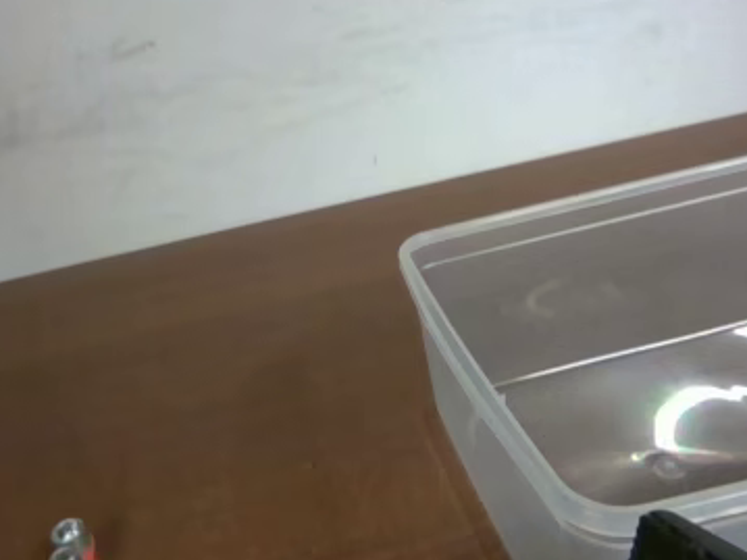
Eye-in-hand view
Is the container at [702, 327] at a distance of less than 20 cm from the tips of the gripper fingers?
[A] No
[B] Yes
[A] No
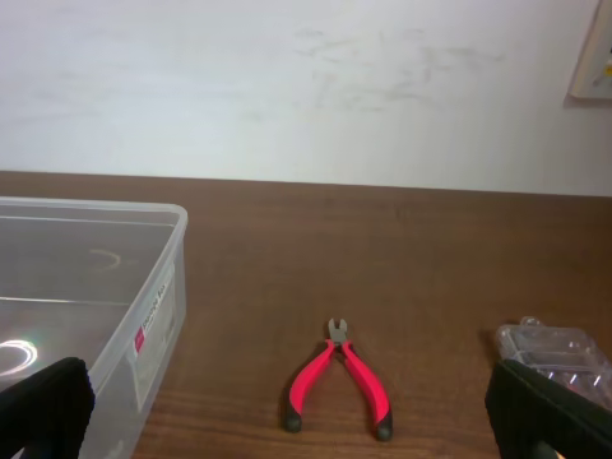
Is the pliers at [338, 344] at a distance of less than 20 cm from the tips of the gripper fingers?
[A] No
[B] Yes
[A] No
